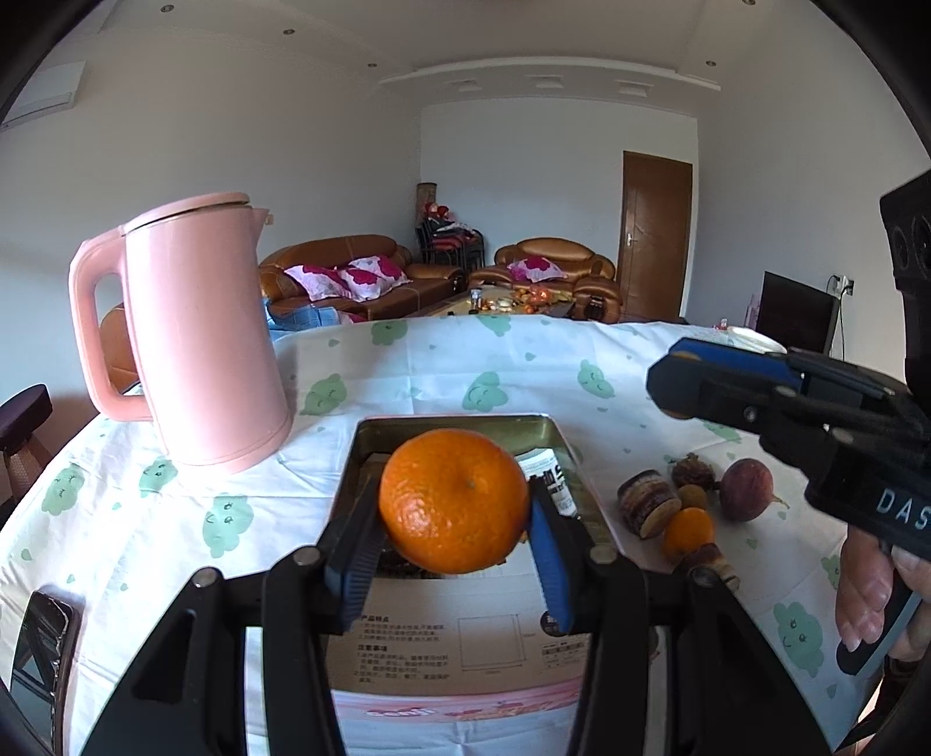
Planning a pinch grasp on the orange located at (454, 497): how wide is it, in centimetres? 4.4 centimetres
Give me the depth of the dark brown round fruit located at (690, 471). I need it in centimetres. 23.9 centimetres
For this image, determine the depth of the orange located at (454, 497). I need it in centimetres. 9.4 centimetres
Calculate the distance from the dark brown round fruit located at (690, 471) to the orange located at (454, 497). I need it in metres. 0.242 metres
